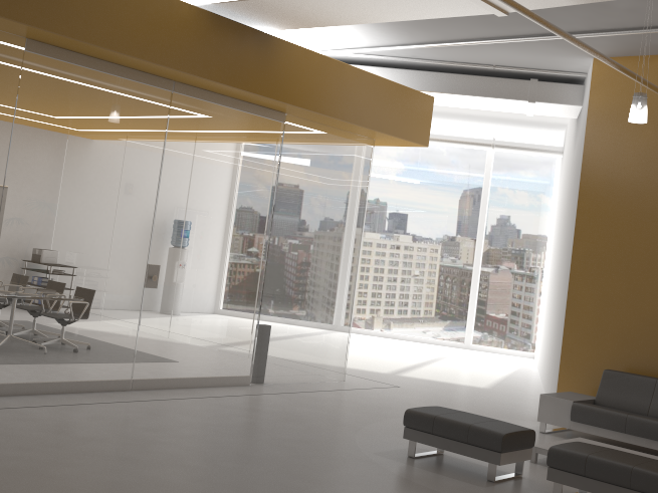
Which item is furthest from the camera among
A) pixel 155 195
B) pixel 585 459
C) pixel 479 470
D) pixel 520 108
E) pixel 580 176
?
pixel 520 108

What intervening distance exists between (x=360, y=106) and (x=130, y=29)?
11.3 feet

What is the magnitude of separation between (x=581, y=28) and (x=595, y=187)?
6.71ft

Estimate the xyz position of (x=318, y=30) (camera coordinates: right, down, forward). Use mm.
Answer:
(-130, -2786, 11374)

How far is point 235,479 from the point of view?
645cm

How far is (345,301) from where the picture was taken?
11.9 m

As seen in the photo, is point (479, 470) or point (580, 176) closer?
point (479, 470)

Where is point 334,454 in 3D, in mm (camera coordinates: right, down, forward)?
(46, 1748, 7618)

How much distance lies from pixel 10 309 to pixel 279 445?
2821 mm

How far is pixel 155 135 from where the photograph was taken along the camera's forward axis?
369 inches

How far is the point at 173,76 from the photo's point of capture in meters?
9.23

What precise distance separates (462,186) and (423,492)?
42.9 ft

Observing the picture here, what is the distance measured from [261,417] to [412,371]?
559 cm

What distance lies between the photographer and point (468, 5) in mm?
7787

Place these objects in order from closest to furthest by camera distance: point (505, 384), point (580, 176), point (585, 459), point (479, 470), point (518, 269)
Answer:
point (585, 459) → point (479, 470) → point (580, 176) → point (505, 384) → point (518, 269)

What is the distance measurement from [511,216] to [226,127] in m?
10.3

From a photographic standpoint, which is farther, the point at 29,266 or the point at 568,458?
the point at 29,266

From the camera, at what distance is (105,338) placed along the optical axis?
9.17 meters

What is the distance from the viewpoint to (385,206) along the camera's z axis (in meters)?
19.5

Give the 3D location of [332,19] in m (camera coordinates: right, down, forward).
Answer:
(0.03, -2.31, 8.96)

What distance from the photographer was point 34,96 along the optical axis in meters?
8.31

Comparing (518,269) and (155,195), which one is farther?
(518,269)

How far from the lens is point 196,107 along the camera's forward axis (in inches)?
383
